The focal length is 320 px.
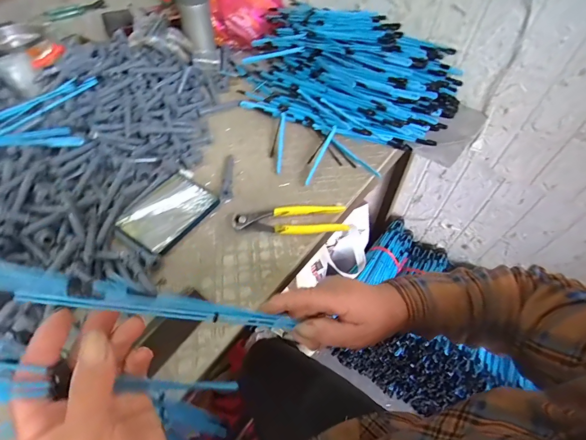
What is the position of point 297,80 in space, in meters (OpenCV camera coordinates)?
(0.008, -0.276, 0.639)

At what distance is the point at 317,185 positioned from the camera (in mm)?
532

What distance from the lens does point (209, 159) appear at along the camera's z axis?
561 millimetres

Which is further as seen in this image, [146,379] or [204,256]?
[204,256]

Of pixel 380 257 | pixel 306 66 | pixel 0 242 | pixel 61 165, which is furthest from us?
pixel 380 257

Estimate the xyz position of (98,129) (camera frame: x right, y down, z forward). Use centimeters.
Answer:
(-32.7, -15.2, 54.3)

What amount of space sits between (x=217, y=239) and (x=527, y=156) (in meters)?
0.624

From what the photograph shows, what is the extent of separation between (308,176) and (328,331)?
0.311m

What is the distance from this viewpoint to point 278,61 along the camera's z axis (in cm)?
68.9

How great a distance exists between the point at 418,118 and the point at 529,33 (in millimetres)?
218

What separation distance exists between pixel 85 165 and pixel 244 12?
0.487 metres

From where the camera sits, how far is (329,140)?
572 mm

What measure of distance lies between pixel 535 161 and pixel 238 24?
695mm

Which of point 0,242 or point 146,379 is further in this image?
point 0,242

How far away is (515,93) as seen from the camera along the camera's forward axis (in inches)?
22.98

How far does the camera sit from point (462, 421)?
264mm

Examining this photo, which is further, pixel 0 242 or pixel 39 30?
pixel 39 30

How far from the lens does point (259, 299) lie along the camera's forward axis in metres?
0.411

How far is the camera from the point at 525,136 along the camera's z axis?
0.625m

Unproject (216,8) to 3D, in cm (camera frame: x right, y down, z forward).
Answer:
(-17.1, -47.0, 72.0)

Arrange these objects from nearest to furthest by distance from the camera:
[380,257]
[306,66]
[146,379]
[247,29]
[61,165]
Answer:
[146,379]
[61,165]
[306,66]
[247,29]
[380,257]

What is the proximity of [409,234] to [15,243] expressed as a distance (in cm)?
90.8

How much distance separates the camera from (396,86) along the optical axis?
1.834ft
